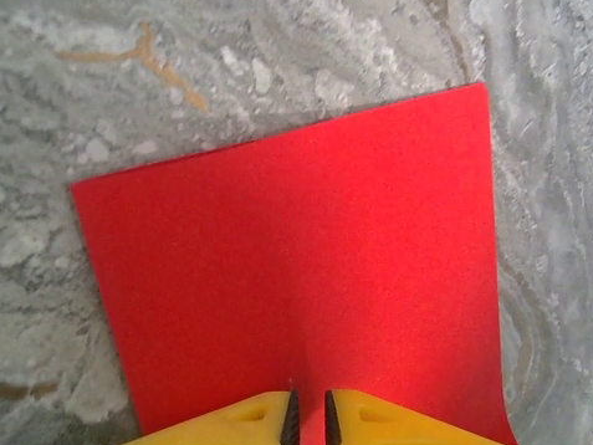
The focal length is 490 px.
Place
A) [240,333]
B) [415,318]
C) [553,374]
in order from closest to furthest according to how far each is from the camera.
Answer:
[240,333] → [415,318] → [553,374]

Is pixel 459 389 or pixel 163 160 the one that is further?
pixel 459 389

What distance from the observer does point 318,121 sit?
9.0 cm

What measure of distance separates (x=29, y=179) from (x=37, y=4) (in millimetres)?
22

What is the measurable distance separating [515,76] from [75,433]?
0.12m

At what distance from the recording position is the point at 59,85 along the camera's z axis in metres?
0.07

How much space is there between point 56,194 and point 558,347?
0.15 metres

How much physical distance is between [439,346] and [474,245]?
26 millimetres

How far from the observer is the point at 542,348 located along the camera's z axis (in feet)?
0.48

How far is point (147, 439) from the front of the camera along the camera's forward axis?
0.07 metres

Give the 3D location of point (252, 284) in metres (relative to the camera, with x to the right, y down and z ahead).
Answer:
(-0.007, 0.011, 0.084)

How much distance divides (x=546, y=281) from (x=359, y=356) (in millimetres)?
75

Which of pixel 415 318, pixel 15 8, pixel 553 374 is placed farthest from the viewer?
pixel 553 374

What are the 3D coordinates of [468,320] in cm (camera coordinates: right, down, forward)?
(4.3, 2.4, 12.1)

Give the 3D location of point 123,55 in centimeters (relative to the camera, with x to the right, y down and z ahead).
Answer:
(-2.4, -2.4, 6.9)

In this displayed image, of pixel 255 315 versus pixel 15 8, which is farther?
pixel 255 315

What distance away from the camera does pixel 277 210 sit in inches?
3.34

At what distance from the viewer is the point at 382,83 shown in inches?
3.83

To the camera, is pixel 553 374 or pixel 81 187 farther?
pixel 553 374

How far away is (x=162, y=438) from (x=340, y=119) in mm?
61

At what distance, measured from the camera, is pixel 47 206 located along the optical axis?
6.6cm

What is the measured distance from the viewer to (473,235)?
0.12 meters

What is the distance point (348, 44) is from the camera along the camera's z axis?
91mm
